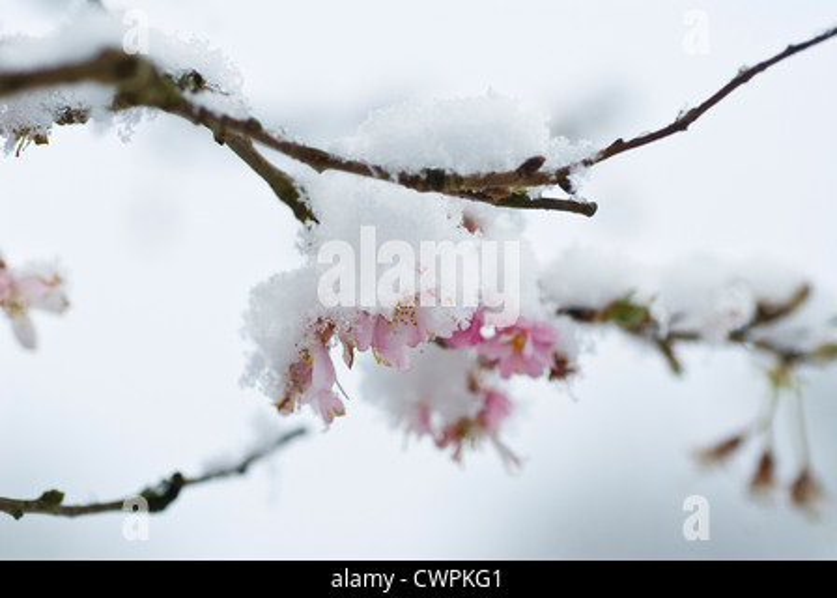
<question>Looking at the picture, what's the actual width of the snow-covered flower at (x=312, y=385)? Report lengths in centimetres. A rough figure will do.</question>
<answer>roughly 2 cm</answer>
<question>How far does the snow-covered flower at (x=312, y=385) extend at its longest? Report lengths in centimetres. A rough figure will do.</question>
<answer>roughly 3 cm</answer>
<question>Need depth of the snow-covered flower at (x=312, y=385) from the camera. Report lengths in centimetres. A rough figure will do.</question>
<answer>roughly 47 cm</answer>
